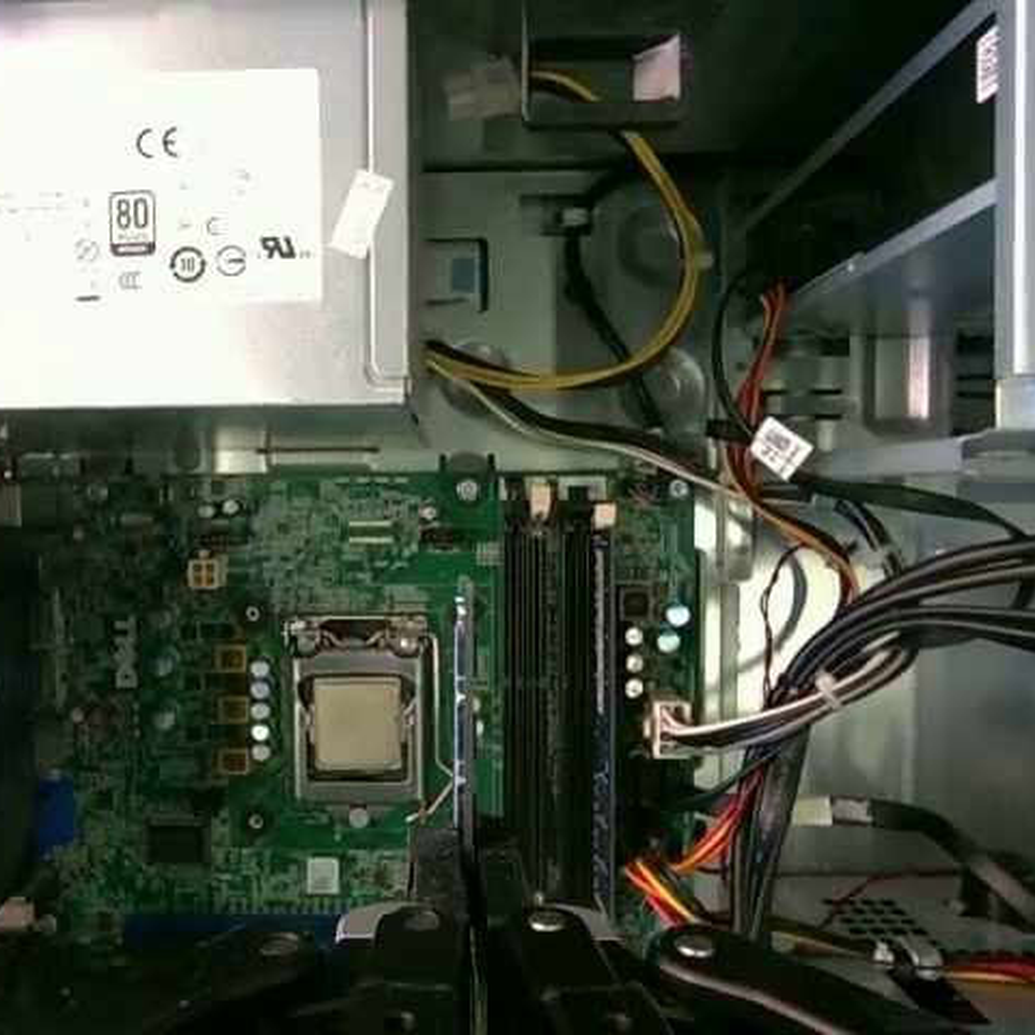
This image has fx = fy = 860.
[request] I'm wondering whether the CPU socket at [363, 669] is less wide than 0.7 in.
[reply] No.
